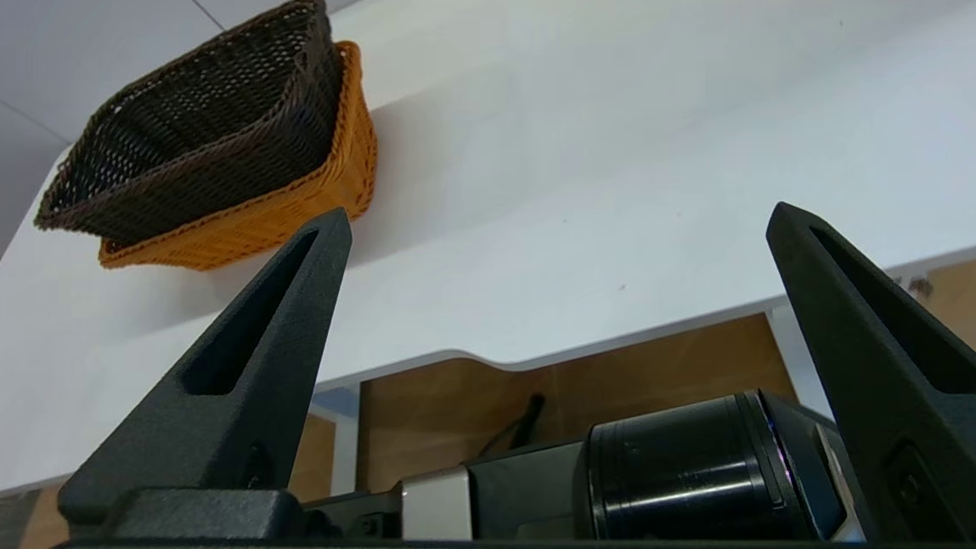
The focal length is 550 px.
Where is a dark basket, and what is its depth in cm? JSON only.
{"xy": [193, 133], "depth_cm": 64.4}
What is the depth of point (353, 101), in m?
0.503
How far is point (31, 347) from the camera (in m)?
0.659
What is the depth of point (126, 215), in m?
0.491
